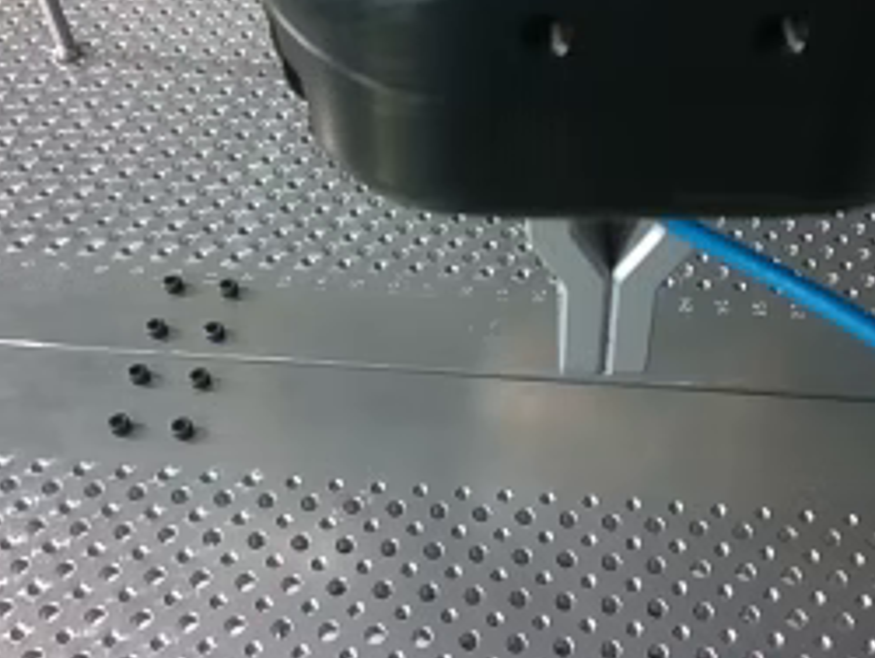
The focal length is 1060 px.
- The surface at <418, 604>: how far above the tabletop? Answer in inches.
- 0.0 inches
